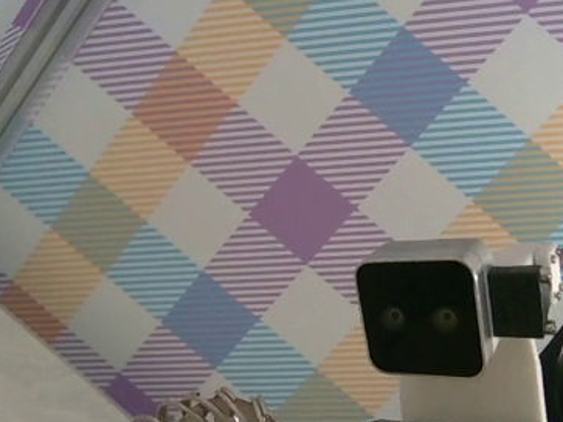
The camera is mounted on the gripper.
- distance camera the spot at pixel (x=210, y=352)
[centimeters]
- The depth is 73.9 cm.
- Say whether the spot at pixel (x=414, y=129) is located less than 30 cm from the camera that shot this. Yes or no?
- no
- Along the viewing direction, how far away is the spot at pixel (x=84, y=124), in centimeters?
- Estimated at 72.8 cm.
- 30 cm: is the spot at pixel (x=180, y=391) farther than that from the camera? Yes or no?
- yes
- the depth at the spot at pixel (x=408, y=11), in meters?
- It's about 0.631 m away.
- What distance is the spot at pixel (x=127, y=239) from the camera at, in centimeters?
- The depth is 74.0 cm.
